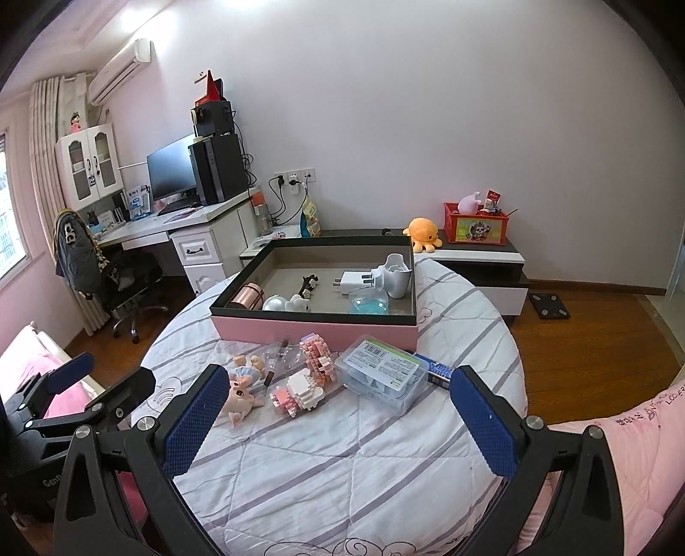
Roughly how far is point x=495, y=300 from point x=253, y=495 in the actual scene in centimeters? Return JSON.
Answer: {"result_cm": 135.0}
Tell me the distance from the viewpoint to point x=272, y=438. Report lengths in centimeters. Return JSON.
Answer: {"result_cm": 23.3}
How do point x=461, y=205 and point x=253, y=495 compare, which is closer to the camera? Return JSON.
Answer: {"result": "point x=253, y=495"}
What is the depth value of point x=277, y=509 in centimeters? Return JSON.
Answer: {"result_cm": 16.7}
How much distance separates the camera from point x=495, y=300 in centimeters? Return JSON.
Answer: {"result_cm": 118.8}
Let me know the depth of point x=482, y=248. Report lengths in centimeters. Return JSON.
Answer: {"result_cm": 117.7}
